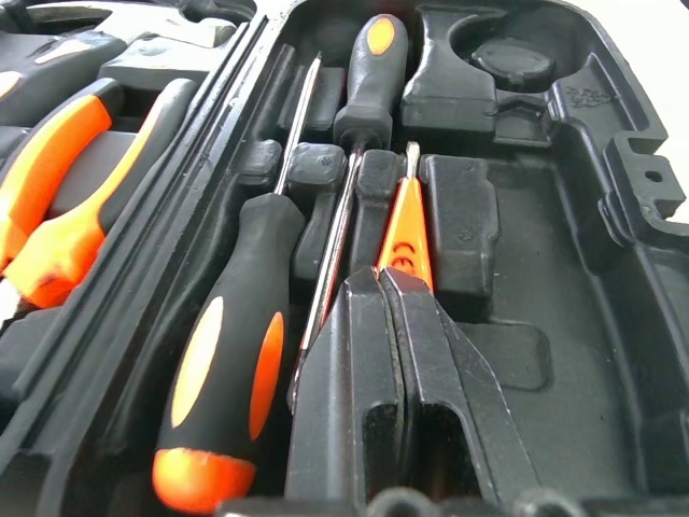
camera depth of the surface at column 552, row 386 ... 106mm
the surface at column 74, row 261 depth from viewpoint ... 111mm
direct distance the slim small orange screwdriver seen at column 408, row 231–the small dark round roll seen at column 517, row 64 ... 116mm
more remote of the small dark round roll seen at column 517, row 64 and the slim small orange screwdriver seen at column 408, row 231 ... The small dark round roll
the surface at column 89, row 153 distance from viewpoint ... 150mm
foreground pick, the surface at column 25, row 222 vs the surface at column 307, row 105 ... The surface at column 25, row 222
3D distance between the surface at column 74, row 261 and the surface at column 307, row 105 ... 97mm
